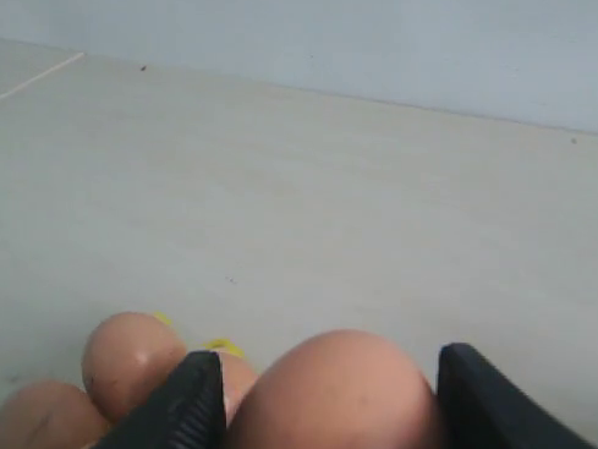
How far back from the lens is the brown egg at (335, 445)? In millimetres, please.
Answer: 89 mm
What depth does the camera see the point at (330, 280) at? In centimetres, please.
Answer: 35.4 cm
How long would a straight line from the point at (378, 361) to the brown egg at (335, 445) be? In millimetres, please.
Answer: 17 mm
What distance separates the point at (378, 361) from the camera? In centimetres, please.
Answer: 10.1 cm
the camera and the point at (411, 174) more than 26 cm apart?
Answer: yes
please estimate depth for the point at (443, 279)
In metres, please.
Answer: 0.337 m
